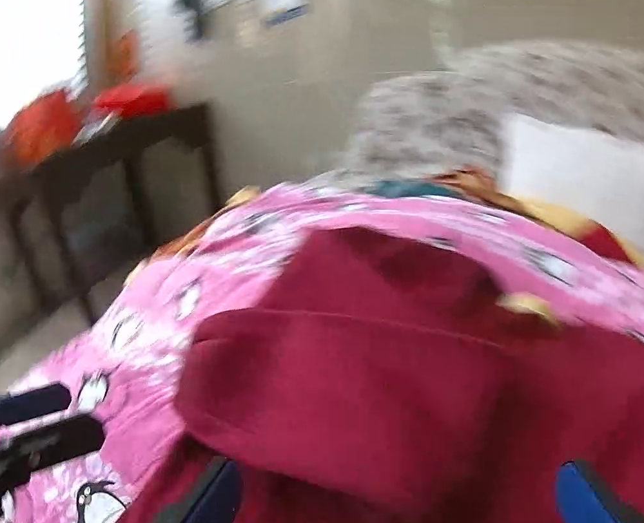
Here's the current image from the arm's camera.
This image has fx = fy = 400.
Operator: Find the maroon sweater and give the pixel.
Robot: <423, 475>
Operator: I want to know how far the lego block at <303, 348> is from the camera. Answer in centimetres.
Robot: No lego block in this image.
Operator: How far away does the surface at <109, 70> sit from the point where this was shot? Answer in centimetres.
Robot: 189.1 cm.
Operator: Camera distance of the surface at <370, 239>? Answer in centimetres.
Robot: 32.7 cm.
